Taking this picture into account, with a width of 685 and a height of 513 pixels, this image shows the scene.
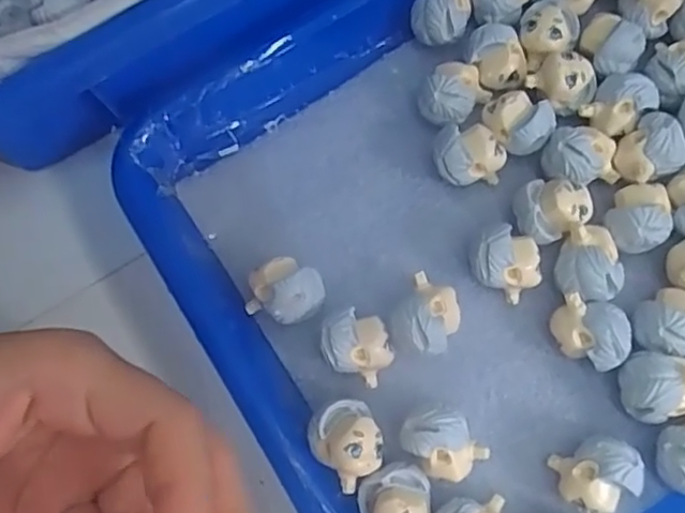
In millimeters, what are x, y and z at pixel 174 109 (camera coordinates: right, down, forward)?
(-67, -58, 270)

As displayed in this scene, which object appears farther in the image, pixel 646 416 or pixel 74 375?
pixel 646 416

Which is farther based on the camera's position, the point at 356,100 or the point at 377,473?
the point at 356,100

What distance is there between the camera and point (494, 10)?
27.1 cm

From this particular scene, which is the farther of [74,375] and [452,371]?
[452,371]

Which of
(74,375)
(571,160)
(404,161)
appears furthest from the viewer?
(404,161)

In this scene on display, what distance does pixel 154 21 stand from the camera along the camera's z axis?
24.9 centimetres

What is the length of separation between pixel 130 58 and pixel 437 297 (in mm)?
143

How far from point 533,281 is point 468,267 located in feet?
0.087

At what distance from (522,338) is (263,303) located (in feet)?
0.322

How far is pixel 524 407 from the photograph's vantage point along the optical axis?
0.241 metres

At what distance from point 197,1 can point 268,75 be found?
0.041 metres

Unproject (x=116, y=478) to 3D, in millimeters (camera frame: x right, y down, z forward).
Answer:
(-63, 62, 192)

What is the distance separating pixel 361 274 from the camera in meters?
0.261

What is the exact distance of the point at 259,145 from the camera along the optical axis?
28.5 cm

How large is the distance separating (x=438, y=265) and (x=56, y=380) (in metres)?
0.141

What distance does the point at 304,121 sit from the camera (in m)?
0.288

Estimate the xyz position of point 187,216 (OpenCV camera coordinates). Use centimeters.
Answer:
(-6.3, -1.6, 27.5)

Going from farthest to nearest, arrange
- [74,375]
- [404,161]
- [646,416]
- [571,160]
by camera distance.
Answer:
[404,161] > [571,160] > [646,416] > [74,375]

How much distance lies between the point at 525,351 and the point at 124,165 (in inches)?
6.68

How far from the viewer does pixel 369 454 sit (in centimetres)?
22.1

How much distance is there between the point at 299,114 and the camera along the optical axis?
11.35 inches

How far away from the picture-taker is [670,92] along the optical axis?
0.823ft
